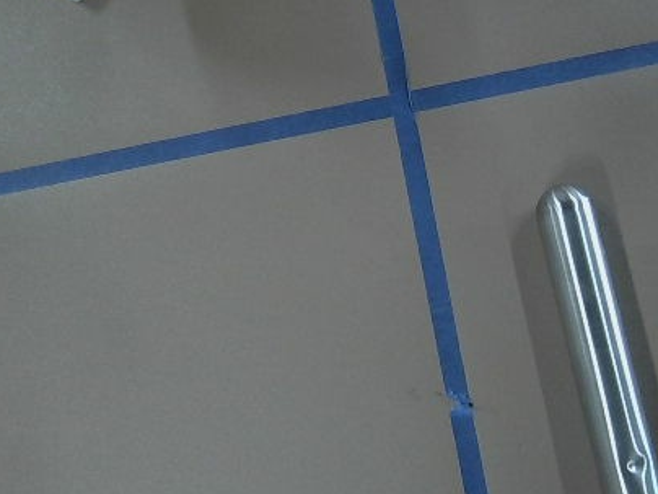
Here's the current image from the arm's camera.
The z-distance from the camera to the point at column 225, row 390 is 346 mm.
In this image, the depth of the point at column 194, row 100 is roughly 353 mm.
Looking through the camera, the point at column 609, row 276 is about 314 mm away.
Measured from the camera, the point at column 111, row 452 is 352 mm away.
